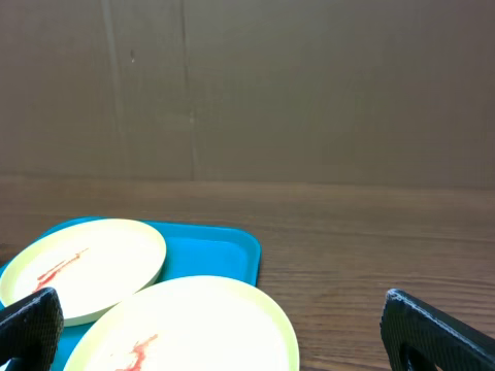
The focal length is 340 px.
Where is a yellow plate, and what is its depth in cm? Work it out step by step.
Location: (200, 323)
Edge pixels: (95, 323), (290, 323)
Size in the image = 290 - 95 = 195 px
True size ≈ 17.3 cm
Depth = focal length * true size / size in the image = 340 * 17.3 / 195 = 30.2 cm
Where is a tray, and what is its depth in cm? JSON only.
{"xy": [209, 250], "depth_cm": 42.7}
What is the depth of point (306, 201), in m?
0.542
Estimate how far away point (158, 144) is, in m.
0.640
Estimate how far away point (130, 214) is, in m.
0.535
